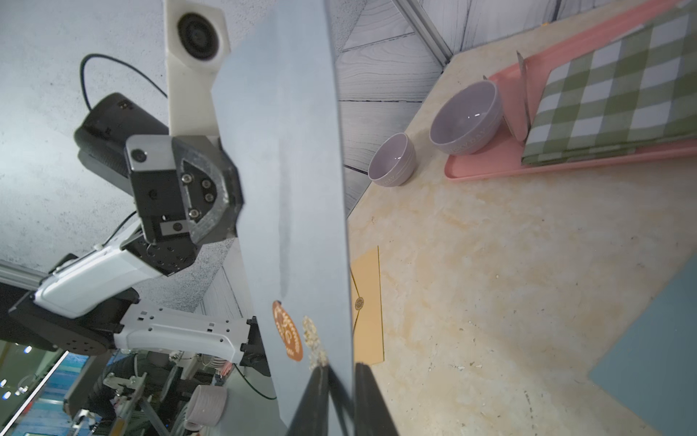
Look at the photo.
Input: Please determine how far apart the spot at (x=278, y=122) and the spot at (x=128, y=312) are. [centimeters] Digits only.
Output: 47.6
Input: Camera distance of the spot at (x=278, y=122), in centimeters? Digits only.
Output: 7.5
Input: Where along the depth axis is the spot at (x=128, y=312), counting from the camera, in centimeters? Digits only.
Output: 39.0
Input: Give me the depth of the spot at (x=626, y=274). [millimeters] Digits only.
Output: 221
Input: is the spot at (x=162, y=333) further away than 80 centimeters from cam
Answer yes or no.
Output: no
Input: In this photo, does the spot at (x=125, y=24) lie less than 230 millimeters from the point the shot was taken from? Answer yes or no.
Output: no
